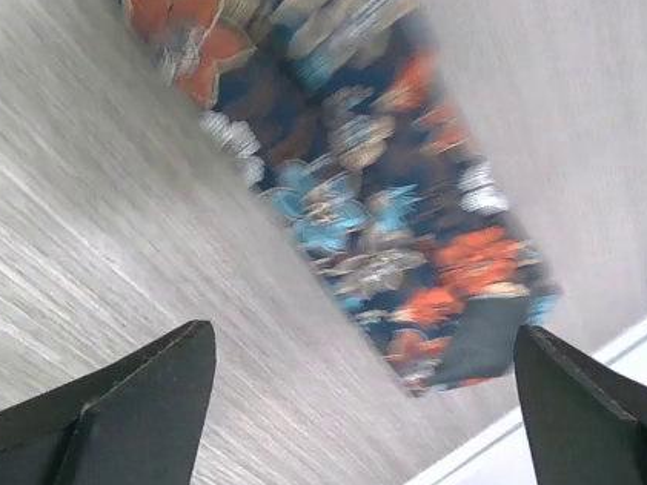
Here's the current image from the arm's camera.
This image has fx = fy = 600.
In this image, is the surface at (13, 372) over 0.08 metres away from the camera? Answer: Yes.
